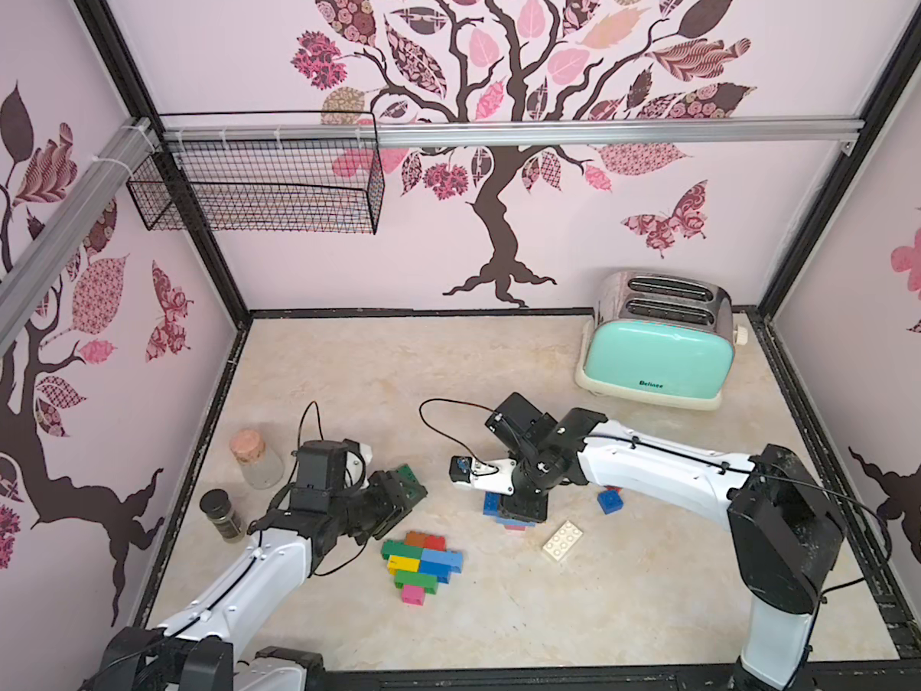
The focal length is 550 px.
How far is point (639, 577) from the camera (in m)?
0.87
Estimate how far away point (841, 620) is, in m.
0.83
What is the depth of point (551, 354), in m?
1.17
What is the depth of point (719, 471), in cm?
52.2
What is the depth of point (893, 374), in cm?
84.4
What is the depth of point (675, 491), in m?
0.55
